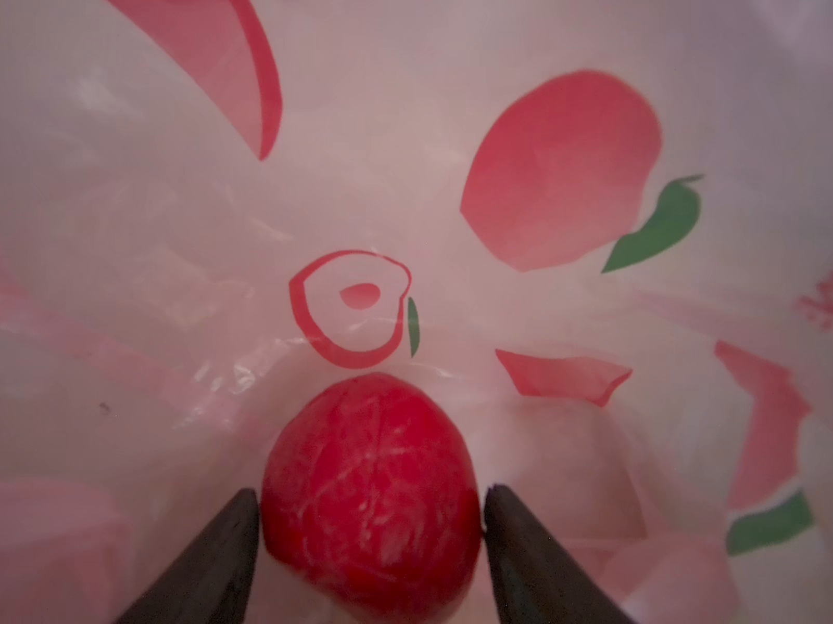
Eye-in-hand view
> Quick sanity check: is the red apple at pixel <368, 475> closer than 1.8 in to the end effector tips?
yes
